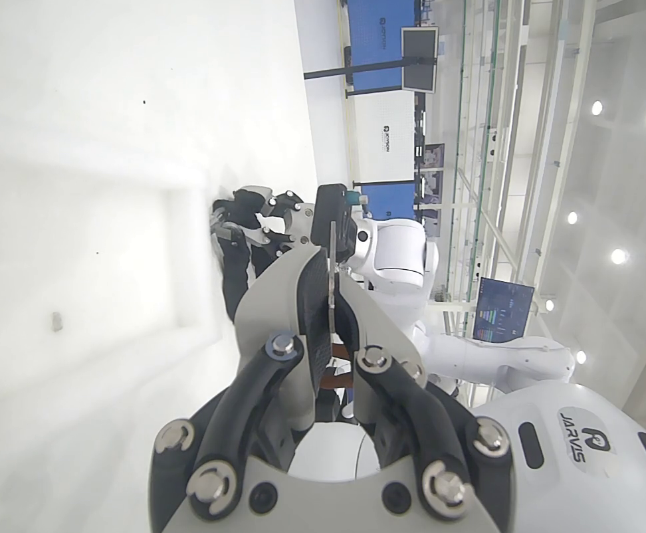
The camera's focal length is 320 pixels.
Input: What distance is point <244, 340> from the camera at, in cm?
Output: The camera is 10.1 centimeters from point <244, 340>.
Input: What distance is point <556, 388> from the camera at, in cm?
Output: The camera is 48.0 centimeters from point <556, 388>.
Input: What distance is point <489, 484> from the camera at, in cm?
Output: The camera is 6.1 centimeters from point <489, 484>.
